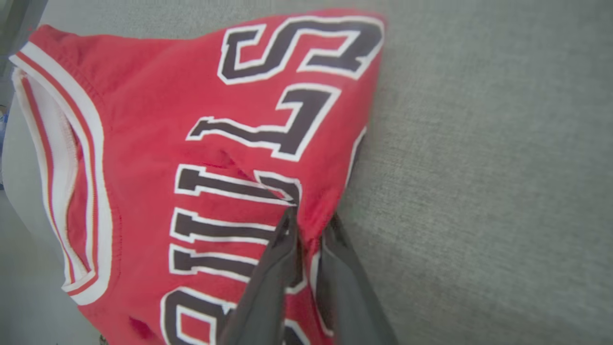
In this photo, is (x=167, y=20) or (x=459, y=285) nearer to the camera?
(x=459, y=285)

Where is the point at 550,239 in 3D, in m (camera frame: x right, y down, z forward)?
(0.088, 0.018, 0.081)

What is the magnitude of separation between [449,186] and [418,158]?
17 millimetres

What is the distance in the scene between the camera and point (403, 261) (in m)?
0.100

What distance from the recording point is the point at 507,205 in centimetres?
8.8

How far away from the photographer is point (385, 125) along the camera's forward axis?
111 millimetres

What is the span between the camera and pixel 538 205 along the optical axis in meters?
0.084

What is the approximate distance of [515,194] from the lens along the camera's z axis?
0.087 metres

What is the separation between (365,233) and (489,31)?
104mm

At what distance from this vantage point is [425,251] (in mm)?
97

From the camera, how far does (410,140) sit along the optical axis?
0.105 m

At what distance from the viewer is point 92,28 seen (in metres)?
0.272

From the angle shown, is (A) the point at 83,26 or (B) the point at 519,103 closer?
(B) the point at 519,103

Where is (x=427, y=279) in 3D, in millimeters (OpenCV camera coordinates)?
(50, 36, 95)

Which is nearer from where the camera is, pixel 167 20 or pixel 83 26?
pixel 167 20

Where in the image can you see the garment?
(167, 120)

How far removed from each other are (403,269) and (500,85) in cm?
8.6

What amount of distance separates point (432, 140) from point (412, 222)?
37 millimetres
